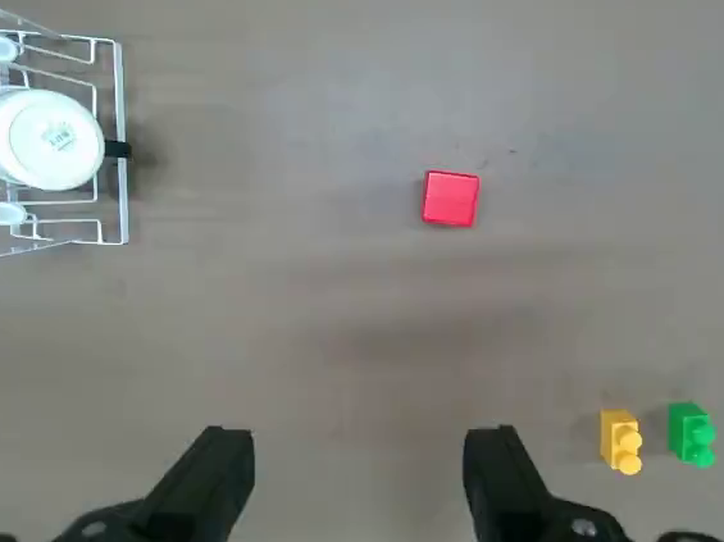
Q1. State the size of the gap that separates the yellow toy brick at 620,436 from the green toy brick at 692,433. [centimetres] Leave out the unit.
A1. 5

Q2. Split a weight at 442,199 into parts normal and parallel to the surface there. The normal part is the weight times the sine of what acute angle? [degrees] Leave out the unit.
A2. 75

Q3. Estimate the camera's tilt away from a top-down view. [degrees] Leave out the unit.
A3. 11

